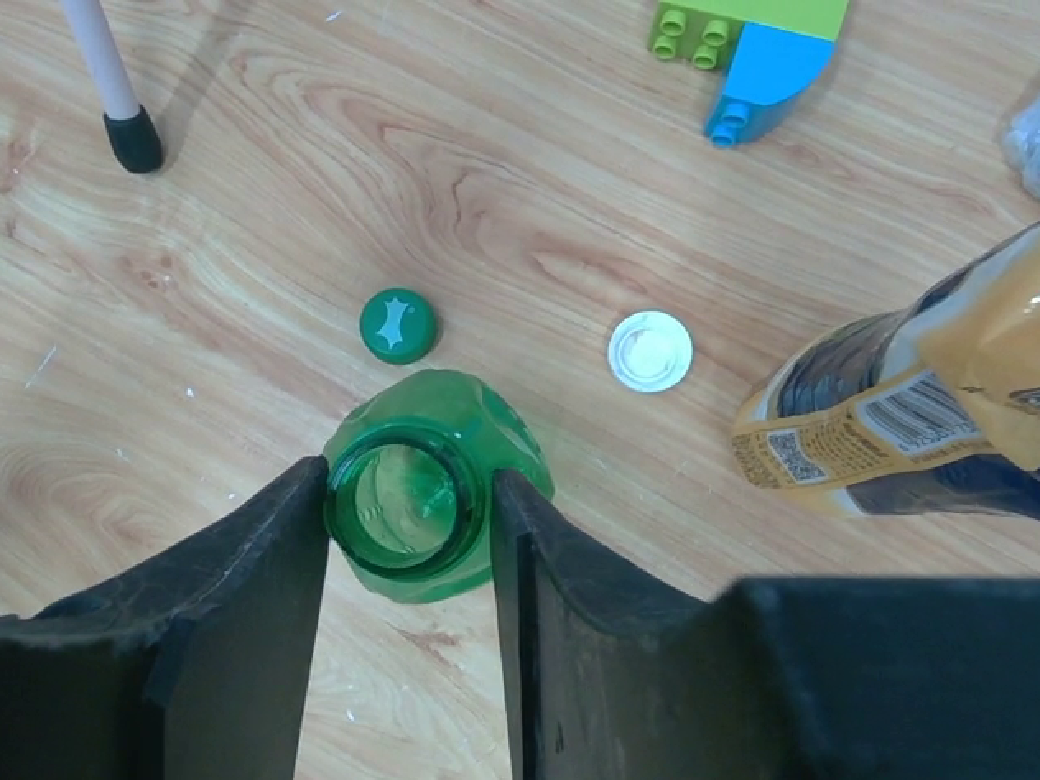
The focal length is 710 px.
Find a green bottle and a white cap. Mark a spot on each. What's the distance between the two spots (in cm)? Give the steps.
Green bottle: pixel (425, 440), depth ≈ 14.7 cm
White cap: pixel (649, 346), depth ≈ 26.7 cm
Difference in the image plane ≈ 8.7 cm
Depth difference = 26.7 − 14.7 = 12.0 cm
Total distance = √(difference in the image plane² + depth difference²) = √(8.7² + 12.0²) = 14.8 cm
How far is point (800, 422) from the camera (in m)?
0.197
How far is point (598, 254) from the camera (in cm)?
28.2
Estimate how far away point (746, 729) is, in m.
0.033
